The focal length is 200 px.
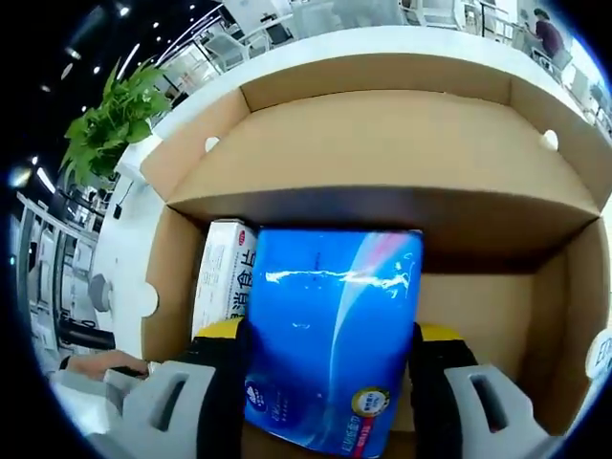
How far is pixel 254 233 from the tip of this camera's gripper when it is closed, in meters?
0.078

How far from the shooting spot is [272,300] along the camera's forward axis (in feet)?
0.322

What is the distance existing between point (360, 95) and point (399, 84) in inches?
1.60

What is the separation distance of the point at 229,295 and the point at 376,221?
0.096m

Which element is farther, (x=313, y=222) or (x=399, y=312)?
(x=313, y=222)

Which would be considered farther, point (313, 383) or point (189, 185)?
point (189, 185)

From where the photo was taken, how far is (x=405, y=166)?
0.075m

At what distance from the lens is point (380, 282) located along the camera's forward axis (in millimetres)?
85

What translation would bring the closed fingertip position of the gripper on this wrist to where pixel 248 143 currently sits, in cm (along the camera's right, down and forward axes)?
(-6.4, -12.1, 0.3)

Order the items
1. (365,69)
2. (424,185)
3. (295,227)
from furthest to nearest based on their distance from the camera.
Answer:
(365,69), (295,227), (424,185)

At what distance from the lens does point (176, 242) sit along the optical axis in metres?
0.127

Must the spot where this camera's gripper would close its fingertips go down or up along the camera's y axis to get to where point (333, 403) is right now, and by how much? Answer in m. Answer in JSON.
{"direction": "down", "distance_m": 0.026}

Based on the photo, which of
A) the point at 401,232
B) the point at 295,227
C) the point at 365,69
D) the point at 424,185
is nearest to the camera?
the point at 424,185

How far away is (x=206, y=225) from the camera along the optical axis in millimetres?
143

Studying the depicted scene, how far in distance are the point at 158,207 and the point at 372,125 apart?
39.9 cm

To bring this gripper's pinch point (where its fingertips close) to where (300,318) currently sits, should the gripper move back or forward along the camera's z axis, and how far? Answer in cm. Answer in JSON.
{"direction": "back", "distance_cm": 3.7}

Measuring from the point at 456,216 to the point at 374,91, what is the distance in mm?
141

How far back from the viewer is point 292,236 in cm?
10.9

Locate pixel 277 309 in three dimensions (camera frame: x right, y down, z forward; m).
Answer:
(-0.021, 0.038, 0.096)

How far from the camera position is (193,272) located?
14.0 cm

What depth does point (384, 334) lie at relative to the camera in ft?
0.257

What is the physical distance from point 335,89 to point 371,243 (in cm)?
15.8

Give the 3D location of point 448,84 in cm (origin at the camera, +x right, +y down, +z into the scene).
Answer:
(11.7, -13.6, 11.7)

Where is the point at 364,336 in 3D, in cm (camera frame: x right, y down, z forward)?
(2.0, 4.6, 8.0)

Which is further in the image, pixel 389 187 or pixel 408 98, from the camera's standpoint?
pixel 408 98

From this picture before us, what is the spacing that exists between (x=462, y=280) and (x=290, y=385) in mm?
134

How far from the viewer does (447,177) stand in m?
0.066
